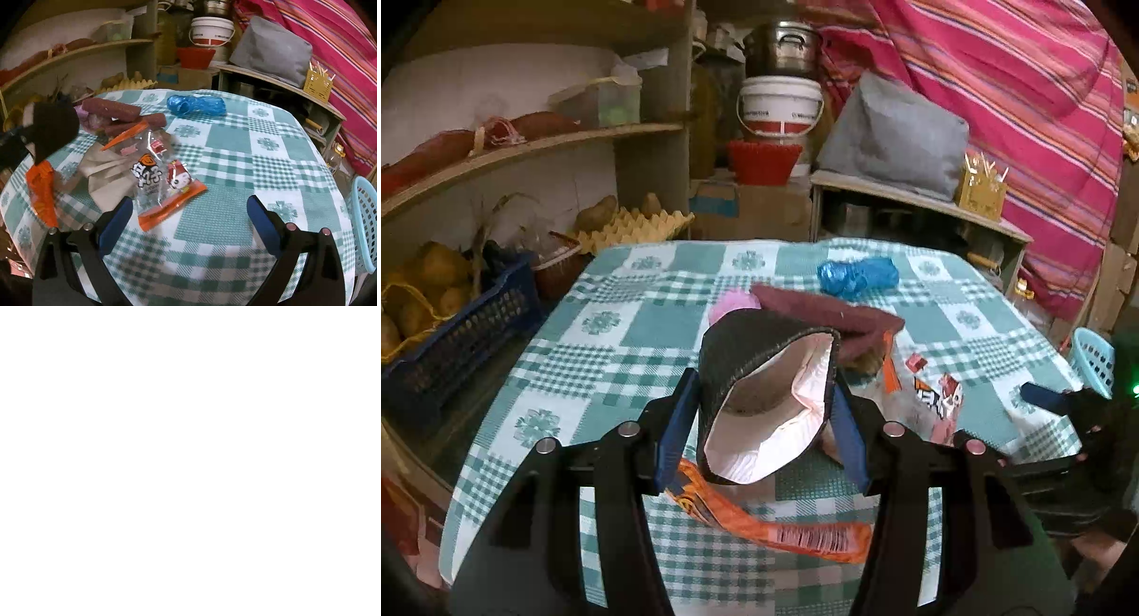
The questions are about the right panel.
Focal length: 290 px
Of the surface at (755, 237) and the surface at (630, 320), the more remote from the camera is the surface at (755, 237).
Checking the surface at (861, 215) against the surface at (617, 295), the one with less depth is the surface at (617, 295).
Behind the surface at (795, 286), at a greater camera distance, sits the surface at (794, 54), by 32.7 cm.
